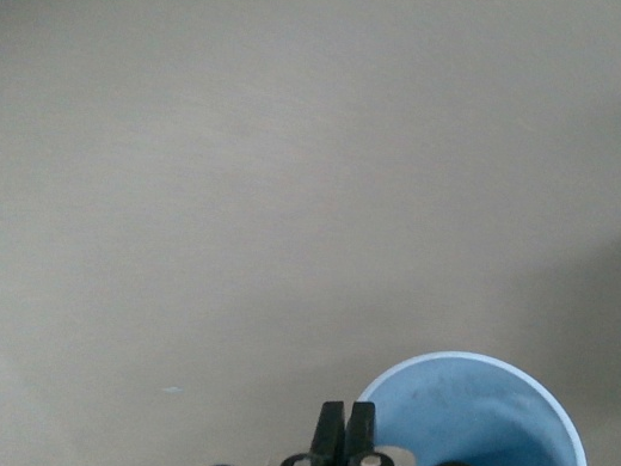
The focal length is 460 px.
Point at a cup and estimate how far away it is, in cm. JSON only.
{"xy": [495, 430], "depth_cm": 17.8}
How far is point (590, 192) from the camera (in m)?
0.27
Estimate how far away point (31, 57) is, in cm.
31.0
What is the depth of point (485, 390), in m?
0.17
